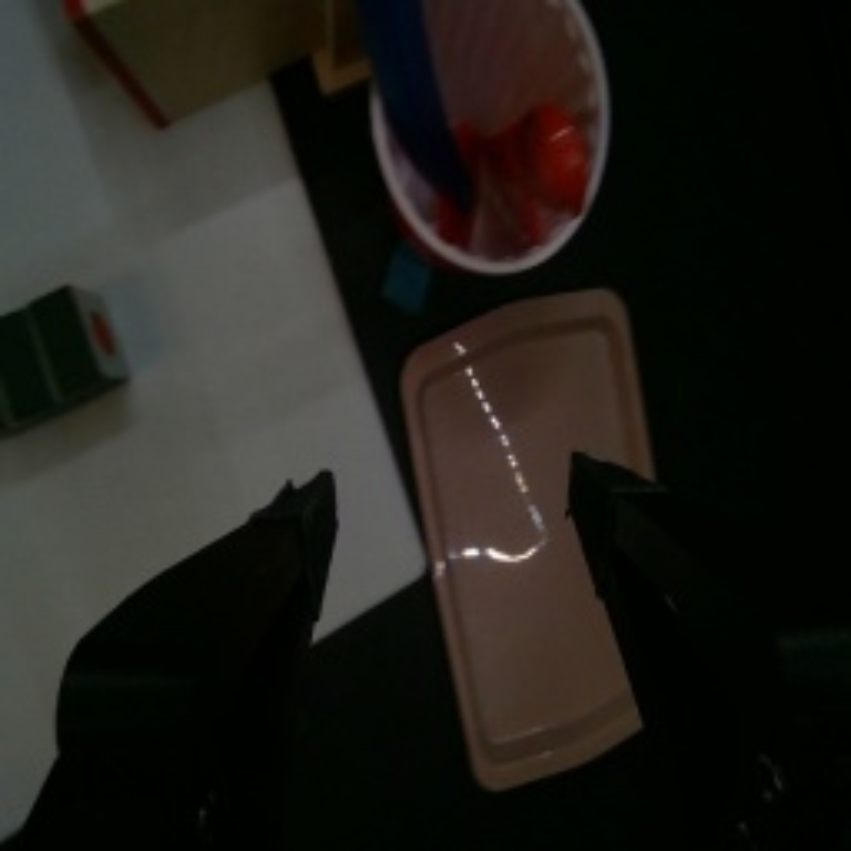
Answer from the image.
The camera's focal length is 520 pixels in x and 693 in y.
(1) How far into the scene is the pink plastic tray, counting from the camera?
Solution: 330 millimeters.
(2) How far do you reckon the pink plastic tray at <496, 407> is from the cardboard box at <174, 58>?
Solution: 223 millimeters.
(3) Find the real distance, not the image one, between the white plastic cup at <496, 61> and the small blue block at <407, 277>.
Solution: 101 millimeters.
